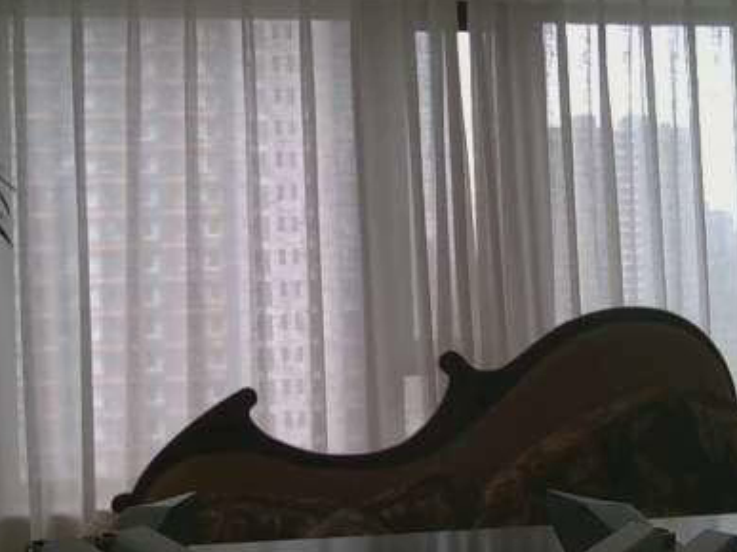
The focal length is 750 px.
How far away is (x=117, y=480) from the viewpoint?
7.766 feet

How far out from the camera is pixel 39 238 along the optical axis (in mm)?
2418

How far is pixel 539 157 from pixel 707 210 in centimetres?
65.0

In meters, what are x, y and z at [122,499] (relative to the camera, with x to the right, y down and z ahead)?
(-0.613, 0.556, 1.800)

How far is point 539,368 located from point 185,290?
3.858 feet

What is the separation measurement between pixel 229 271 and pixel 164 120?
547mm

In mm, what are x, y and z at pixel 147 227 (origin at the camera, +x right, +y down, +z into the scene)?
(-736, -161, 2472)

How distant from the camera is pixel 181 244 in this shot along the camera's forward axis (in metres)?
2.484

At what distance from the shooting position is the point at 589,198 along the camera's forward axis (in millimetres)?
2745

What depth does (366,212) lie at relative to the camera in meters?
2.594

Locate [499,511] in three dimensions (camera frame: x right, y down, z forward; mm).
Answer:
(296, 533, 1677)

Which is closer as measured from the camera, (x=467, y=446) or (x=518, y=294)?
(x=467, y=446)

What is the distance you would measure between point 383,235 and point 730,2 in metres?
1.579

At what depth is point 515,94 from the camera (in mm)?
2753

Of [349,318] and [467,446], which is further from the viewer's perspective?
[349,318]

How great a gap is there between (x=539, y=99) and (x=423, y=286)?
0.805 m

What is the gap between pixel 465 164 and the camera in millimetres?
2683

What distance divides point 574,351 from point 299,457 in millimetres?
783

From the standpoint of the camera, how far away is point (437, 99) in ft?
8.818

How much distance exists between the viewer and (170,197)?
2.495 m
